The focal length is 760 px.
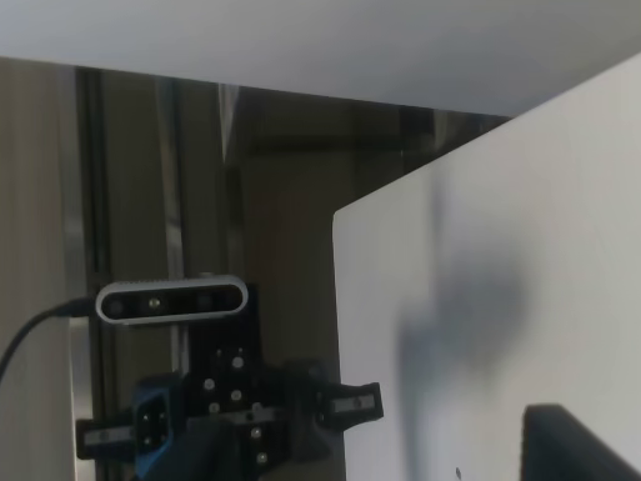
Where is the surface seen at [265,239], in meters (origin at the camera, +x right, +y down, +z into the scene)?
(-0.128, -0.003, 1.782)

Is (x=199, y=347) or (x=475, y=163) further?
(x=475, y=163)

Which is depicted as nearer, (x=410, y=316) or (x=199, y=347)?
(x=199, y=347)

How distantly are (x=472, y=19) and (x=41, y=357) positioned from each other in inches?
53.61

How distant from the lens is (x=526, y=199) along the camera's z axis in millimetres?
348

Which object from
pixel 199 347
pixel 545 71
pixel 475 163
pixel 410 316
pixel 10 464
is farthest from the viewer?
pixel 10 464

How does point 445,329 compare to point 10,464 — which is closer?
point 445,329

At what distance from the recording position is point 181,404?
33.7cm

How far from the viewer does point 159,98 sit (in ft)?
5.785

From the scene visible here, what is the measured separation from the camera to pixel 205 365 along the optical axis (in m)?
0.345

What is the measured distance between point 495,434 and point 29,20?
460 millimetres

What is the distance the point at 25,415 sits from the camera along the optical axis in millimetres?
1645

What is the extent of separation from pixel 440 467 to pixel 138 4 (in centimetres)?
38.9

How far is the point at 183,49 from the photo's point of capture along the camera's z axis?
0.641 metres

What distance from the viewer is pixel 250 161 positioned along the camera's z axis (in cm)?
178.4

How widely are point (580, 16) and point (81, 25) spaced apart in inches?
14.93

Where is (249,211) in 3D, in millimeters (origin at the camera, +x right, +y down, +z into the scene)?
(-165, -67, 1777)

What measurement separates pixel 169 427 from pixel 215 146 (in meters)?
1.494

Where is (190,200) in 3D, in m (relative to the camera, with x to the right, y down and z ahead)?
(-0.297, -0.091, 1.759)

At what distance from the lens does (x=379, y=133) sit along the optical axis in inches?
66.87

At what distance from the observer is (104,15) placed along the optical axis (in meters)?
0.586

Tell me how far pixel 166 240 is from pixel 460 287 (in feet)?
4.510

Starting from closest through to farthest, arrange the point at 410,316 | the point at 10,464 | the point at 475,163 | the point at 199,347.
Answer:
the point at 199,347 < the point at 475,163 < the point at 410,316 < the point at 10,464
